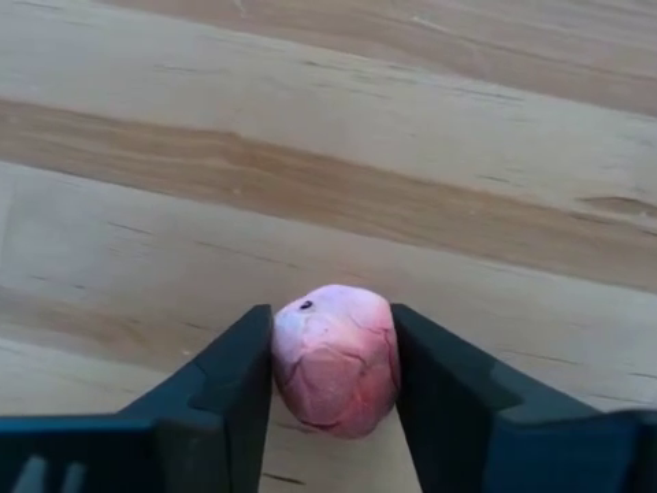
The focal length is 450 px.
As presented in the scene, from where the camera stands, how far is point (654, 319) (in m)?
0.120

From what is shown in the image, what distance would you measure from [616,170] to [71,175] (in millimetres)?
139

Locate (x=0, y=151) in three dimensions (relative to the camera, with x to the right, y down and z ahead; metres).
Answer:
(-0.083, -0.024, 0.105)

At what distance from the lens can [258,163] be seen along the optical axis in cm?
11.1

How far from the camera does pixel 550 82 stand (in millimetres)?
118

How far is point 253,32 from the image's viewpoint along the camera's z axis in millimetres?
111

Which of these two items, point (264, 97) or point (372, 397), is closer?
point (372, 397)

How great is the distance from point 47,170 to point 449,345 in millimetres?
103

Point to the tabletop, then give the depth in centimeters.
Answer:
(256, 163), 11.1 centimeters

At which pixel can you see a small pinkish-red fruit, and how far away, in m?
(334, 359), 0.084 m

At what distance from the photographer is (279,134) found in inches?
4.39

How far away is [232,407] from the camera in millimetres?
62

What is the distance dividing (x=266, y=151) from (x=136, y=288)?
47mm

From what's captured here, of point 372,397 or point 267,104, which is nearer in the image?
point 372,397

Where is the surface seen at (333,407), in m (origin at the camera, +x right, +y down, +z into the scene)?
(0.001, 0.030, 0.083)

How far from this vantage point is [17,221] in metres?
0.105

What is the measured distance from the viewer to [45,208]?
0.348 feet

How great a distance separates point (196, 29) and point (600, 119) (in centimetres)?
10.6
